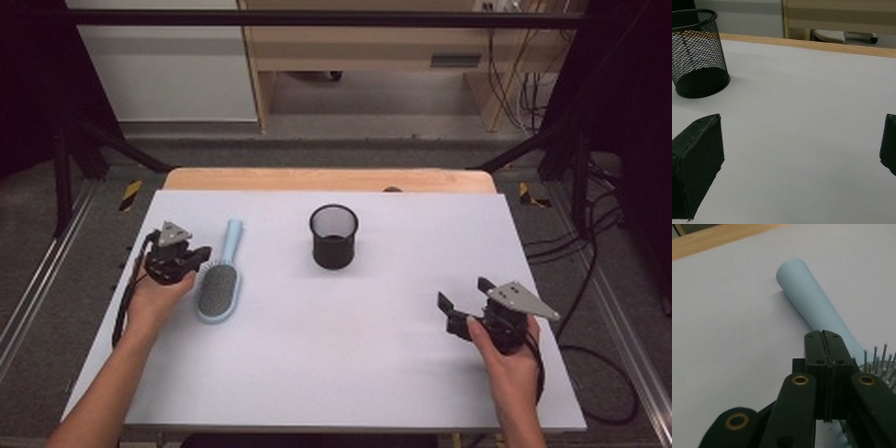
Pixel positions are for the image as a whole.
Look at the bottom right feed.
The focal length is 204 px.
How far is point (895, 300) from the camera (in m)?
0.184
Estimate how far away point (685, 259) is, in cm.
24.0
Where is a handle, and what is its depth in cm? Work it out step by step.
Position in the image: (810, 300)
Edges: (807, 323), (832, 306)
Apparent span = √((832 − 807)² + (323 − 306)²) = 30 px
Real span ≈ 2.5 cm
Distance = focal length × real span ÷ apparent span = 204 × 2.5 ÷ 30 = 17.0 cm
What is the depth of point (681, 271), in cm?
22.7
